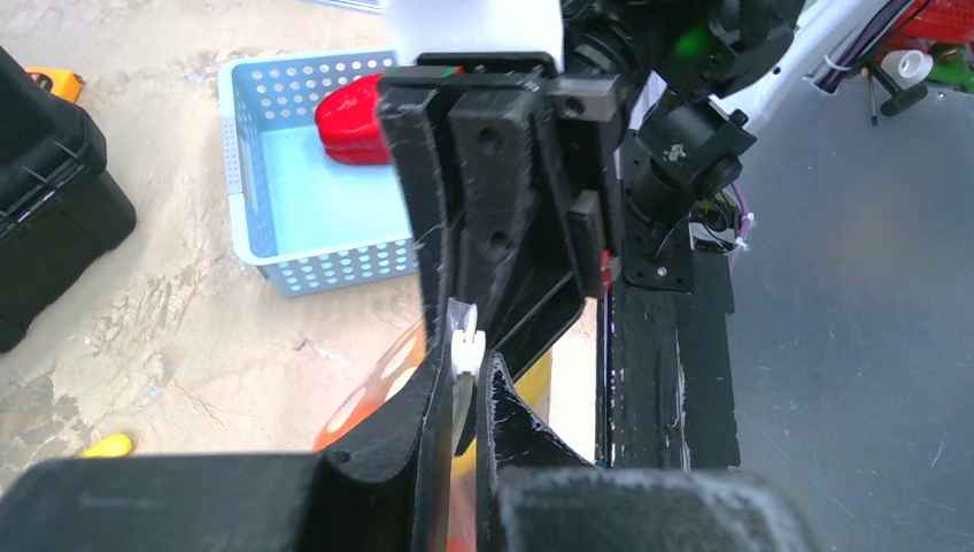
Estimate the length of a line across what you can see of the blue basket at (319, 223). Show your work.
Real size ≈ 21.7 cm
Edge pixels: (303, 55), (327, 289)
Size in the image = √((327 - 303)² + (289 - 55)²) = 235 px
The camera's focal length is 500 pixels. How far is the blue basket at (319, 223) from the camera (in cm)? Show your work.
Distance = focal length · real size / size in the image = 500 · 21.7 / 235 = 46.2 cm
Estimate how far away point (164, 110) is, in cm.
50.2
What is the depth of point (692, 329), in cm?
46.5
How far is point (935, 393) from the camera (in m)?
0.470
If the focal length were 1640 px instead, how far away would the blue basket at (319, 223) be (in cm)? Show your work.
Distance = focal length · real size / size in the image = 1640 · 21.7 / 235 = 151.4 cm
